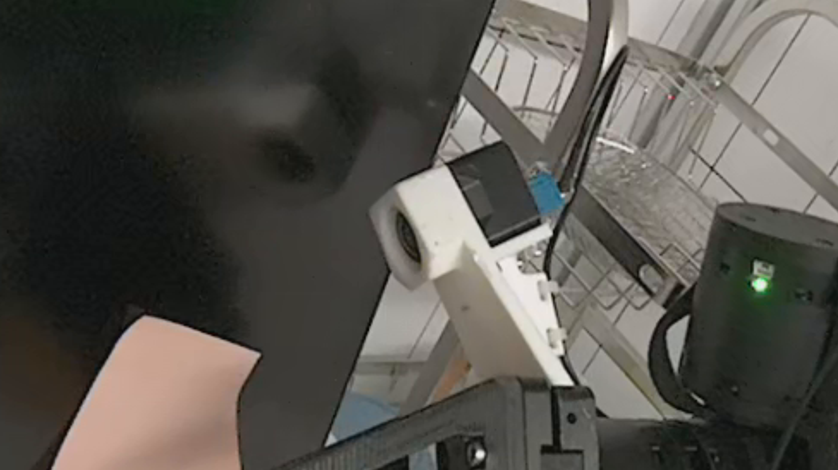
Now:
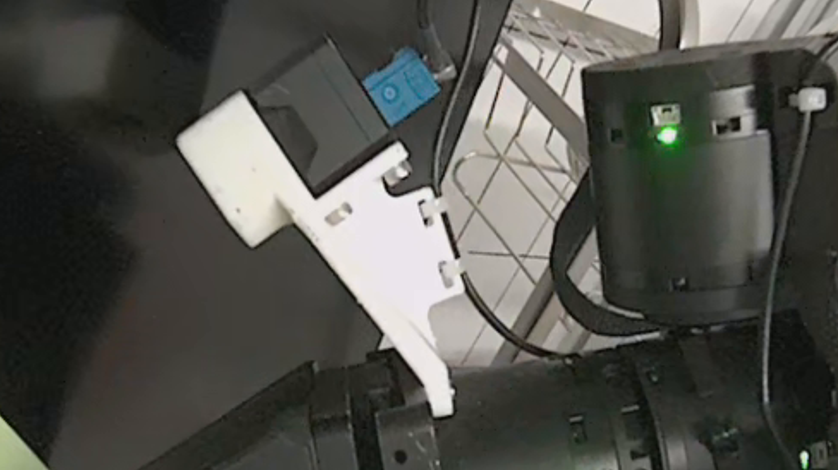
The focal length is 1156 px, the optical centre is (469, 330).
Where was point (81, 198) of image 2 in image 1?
moved
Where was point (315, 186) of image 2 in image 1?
moved
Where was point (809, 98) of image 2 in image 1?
moved
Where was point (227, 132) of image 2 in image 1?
moved
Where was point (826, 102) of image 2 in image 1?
moved
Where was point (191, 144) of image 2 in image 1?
moved
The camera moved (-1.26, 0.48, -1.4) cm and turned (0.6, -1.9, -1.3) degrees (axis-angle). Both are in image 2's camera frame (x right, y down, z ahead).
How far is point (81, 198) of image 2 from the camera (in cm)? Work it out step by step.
Same point in image 1: it moved, so can't triangulate
Depth ≈ 25.3 cm
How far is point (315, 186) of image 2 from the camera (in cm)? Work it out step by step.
Same point in image 1: it moved, so can't triangulate
Depth ≈ 24.2 cm
